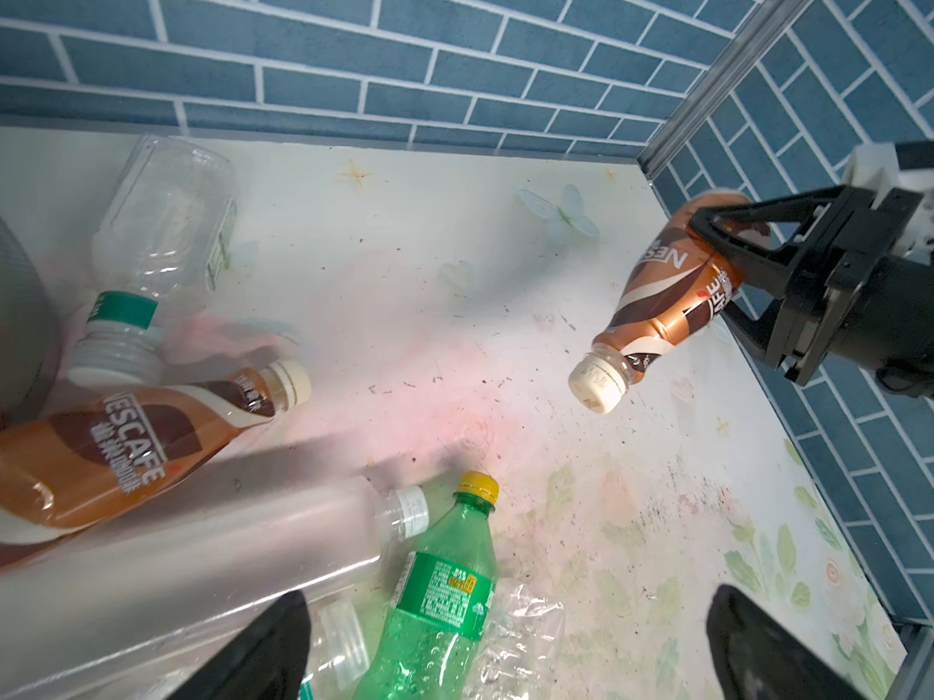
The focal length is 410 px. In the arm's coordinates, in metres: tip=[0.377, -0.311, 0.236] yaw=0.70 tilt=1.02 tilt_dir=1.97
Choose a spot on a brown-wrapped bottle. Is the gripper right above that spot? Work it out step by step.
Brown-wrapped bottle: pixel (657, 313)
Spot straight below the gripper: (355, 604)
Offset right in the picture: about 0.119 m
Offset up in the picture: about 0.137 m
Picture right, in the arm's axes = (cos(yaw), sin(yaw)) = (cos(0.70), sin(0.70)) = (0.765, 0.644)
Picture up, in the arm's axes = (-sin(yaw), cos(yaw)) = (-0.644, 0.765)
Move = offset right * picture right + offset up * picture up = 0.119 * (0.765, 0.644) + 0.137 * (-0.644, 0.765) = (0.003, 0.181) m
New position = tip + move = (0.377, -0.311) + (0.003, 0.181) = (0.380, -0.130) m
Distance to move = sqrt(0.003^2 + 0.181^2) = 0.181 m
Lined up (within 0.02 m)? 0.181 >= 0.02, so no
